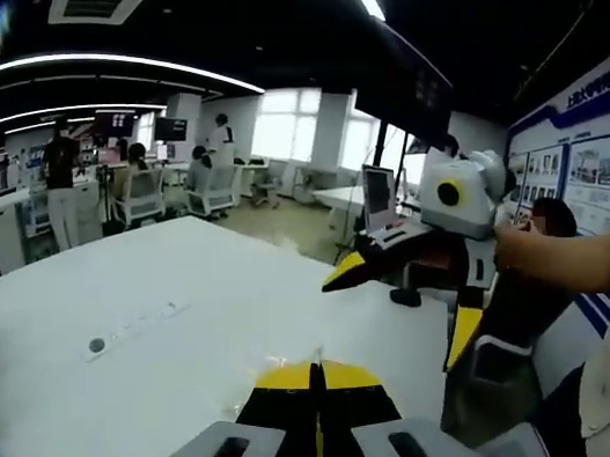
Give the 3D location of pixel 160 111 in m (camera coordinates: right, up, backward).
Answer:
(-4.024, 3.316, -5.402)

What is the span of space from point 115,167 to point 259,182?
2980mm

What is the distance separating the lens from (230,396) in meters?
0.302

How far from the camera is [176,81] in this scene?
4.451 m

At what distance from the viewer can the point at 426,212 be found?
219mm

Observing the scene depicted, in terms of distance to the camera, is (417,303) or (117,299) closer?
(117,299)

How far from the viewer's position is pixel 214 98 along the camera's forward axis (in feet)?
19.399

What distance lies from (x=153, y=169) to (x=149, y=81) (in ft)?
12.942

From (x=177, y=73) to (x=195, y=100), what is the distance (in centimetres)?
155.5

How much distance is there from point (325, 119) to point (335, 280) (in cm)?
521.8

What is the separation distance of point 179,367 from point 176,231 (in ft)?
2.300

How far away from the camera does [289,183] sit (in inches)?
201.95

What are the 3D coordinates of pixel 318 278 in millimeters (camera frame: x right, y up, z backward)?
(41, -147, -715)

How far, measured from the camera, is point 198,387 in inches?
11.96

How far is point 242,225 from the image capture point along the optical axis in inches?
139.06

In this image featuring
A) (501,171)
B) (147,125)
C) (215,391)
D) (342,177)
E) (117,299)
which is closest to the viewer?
(501,171)

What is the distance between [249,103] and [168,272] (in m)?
5.973

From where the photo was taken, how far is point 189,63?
3.297 m

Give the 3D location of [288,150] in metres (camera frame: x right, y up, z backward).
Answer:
(-0.370, 1.738, -5.309)

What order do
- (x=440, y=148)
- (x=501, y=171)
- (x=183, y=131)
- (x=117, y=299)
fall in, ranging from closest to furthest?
(x=501, y=171), (x=117, y=299), (x=440, y=148), (x=183, y=131)

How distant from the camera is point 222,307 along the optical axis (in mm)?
519

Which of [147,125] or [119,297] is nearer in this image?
[119,297]

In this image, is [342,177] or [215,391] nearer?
[215,391]
